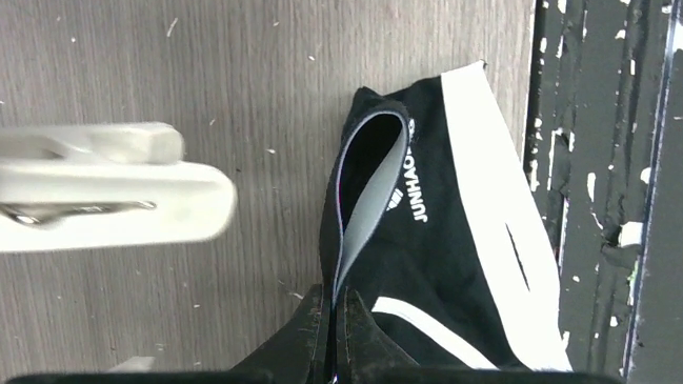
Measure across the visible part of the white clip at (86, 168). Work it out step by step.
Physical size: about 2.0 cm
Opposite edges: (84, 125), (91, 246)
Apparent size = sqrt((91 - 84)^2 + (246 - 125)^2) = 121 px
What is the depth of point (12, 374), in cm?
26.3
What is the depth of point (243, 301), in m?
0.249
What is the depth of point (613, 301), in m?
0.241
